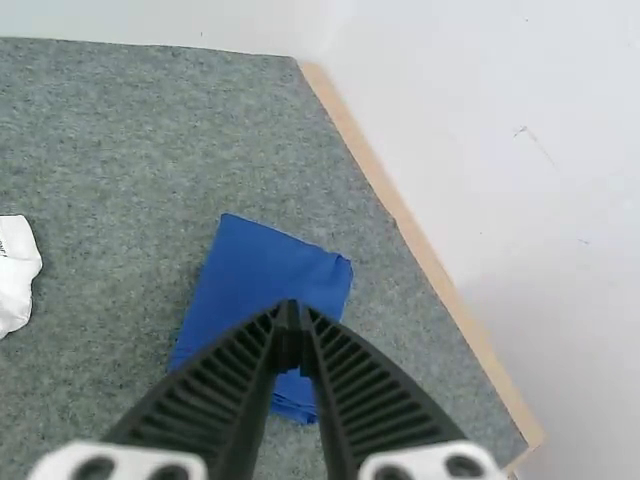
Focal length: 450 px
- distance camera to the blue shirt at pixel 265,275: 16 inches
- distance from the blue shirt at pixel 265,275 to the pale wall at pixel 520,120: 12 inches
- the spot at pixel 275,248 to the spot at pixel 185,223 dist: 4 inches
- the spot at pixel 336,415 depth (from camera): 4 inches
- Distance (the spot at pixel 357,237, the spot at pixel 478,463): 18 inches
- depth to the spot at pixel 185,223: 17 inches
